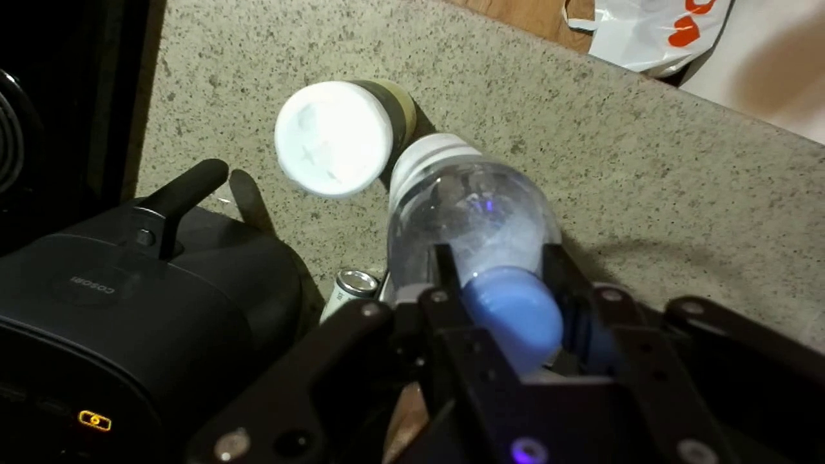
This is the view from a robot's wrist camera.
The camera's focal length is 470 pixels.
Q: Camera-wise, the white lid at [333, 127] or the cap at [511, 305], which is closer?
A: the cap
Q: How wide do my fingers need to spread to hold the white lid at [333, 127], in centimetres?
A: ~8.3 cm
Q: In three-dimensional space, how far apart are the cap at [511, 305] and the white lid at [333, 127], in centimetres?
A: ~23.6 cm
